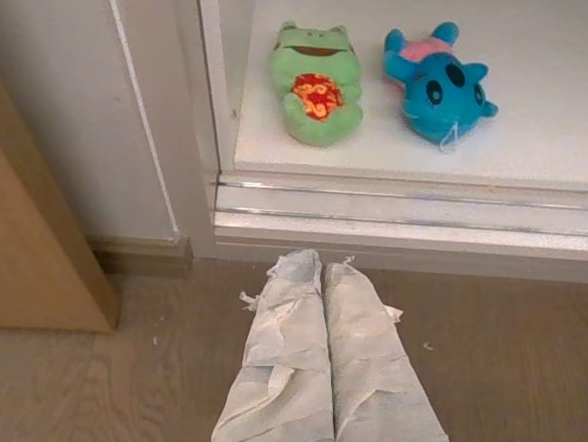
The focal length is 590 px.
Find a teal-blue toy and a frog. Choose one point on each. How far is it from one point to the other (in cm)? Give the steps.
Teal-blue toy: at (446, 103), depth ≈ 73.4 cm
Frog: at (314, 65), depth ≈ 76.9 cm
Difference in the image plane ≈ 17.4 cm
Depth difference = 76.9 - 73.4 = 3.5 cm
Straight-line distance = √(difference in the image plane² + depth difference²) = √(17.4² + 3.5²) = 17.7 cm
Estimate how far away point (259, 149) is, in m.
0.802
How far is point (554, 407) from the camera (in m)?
0.720
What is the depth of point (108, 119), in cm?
55.8
